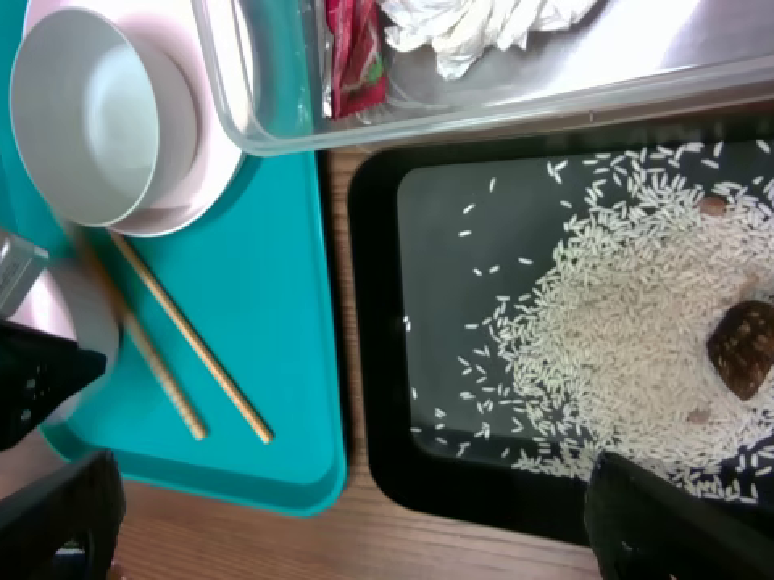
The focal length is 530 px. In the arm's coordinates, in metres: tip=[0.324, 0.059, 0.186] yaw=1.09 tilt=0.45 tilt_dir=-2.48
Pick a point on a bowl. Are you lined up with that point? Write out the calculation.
Bowl: pixel (100, 95)
Spot straight below the gripper: (506, 273)
Offset right in the picture ≈ -0.270 m
Offset up in the picture ≈ 0.096 m
Picture right, in the arm's axes = (cos(yaw), sin(yaw)) = (cos(1.09), sin(1.09)) = (0.462, 0.887)
Picture up, in the arm's axes = (-sin(yaw), cos(yaw)) = (-0.887, 0.462)
Move = offset right * picture right + offset up * picture up = -0.270 * (0.462, 0.887) + 0.096 * (-0.887, 0.462) = (-0.210, -0.195) m
New position = tip + move = (0.324, 0.059) + (-0.210, -0.195) = (0.114, -0.136) m
Length of the move = sqrt((-0.210)^2 + (-0.195)^2) = 0.287 m
Lined up (within 0.02 m)? 0.287 >= 0.02, so no
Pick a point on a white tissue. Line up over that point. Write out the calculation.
White tissue: pixel (465, 26)
Spot straight below the gripper: (506, 273)
Offset right in the picture ≈ -0.021 m
Offset up in the picture ≈ 0.111 m
Picture right, in the arm's axes = (cos(yaw), sin(yaw)) = (cos(1.09), sin(1.09)) = (0.462, 0.887)
Picture up, in the arm's axes = (-sin(yaw), cos(yaw)) = (-0.887, 0.462)
Move = offset right * picture right + offset up * picture up = -0.021 * (0.462, 0.887) + 0.111 * (-0.887, 0.462) = (-0.108, 0.033) m
New position = tip + move = (0.324, 0.059) + (-0.108, 0.033) = (0.216, 0.092) m
Length of the move = sqrt((-0.108)^2 + 0.033^2) = 0.113 m
Lined up before the move (within 0.02 m)? 0.113 >= 0.02, so no
